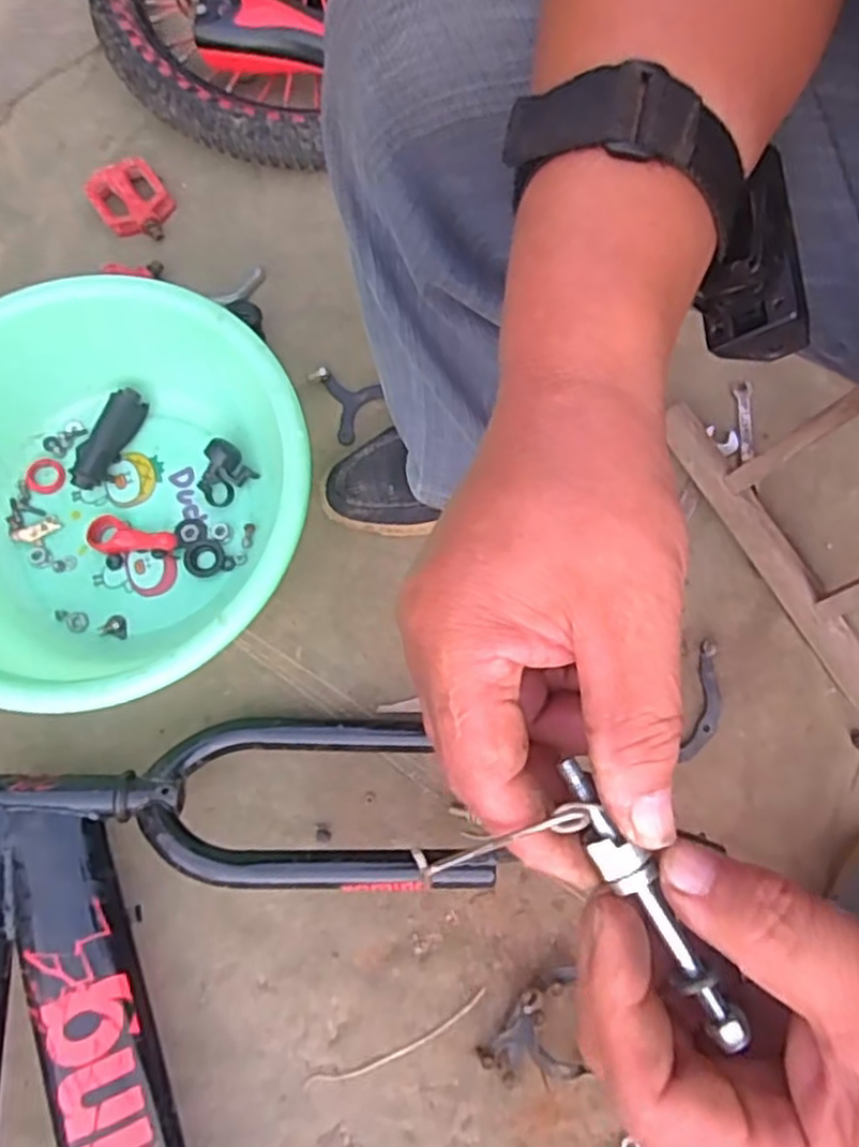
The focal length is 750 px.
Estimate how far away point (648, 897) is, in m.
0.19
